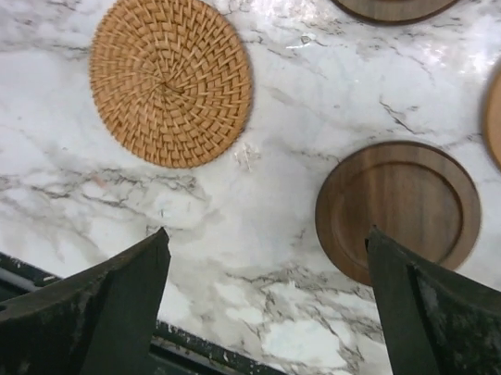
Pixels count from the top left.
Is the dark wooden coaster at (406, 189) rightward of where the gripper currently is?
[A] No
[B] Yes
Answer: [B]
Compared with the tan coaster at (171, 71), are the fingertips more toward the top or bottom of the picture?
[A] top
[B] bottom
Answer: [B]
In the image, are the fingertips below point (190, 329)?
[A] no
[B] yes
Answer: [A]
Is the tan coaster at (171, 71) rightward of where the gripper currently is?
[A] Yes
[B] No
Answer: [B]
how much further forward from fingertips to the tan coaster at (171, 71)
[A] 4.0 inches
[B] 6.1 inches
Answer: [A]
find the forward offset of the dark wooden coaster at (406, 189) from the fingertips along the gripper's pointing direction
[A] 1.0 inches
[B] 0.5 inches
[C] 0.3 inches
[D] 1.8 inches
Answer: [D]
